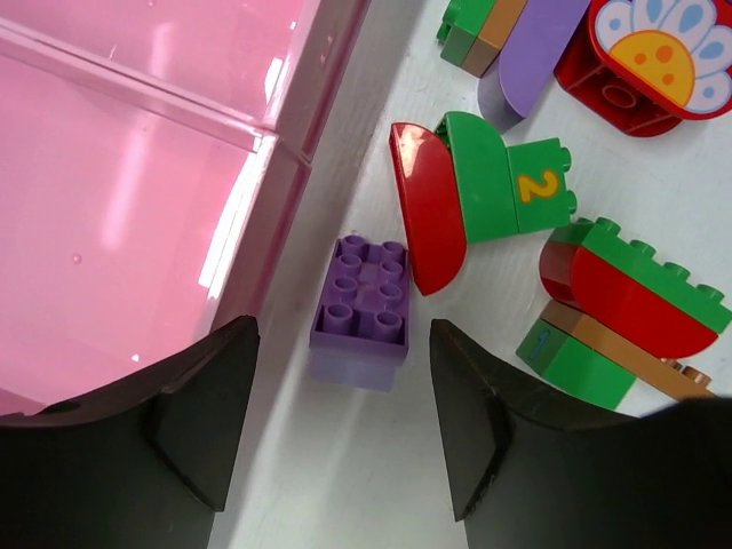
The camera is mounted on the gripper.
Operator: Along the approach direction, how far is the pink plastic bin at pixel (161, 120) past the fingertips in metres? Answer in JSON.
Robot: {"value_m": 0.089}
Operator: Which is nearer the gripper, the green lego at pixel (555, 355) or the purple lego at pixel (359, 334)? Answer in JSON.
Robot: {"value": "purple lego"}
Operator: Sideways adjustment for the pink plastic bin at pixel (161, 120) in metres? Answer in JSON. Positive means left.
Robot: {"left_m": 0.078}
